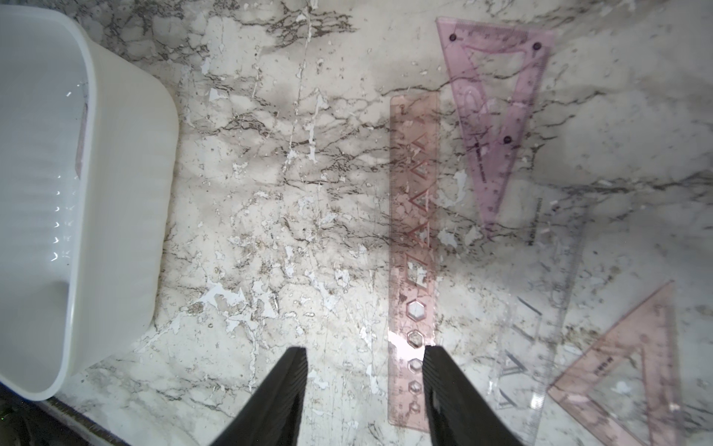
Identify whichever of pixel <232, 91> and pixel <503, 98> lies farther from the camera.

Pixel <232, 91>

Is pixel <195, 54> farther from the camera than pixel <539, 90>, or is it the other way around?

Pixel <195, 54>

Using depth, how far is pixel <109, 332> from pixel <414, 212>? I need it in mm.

238 mm

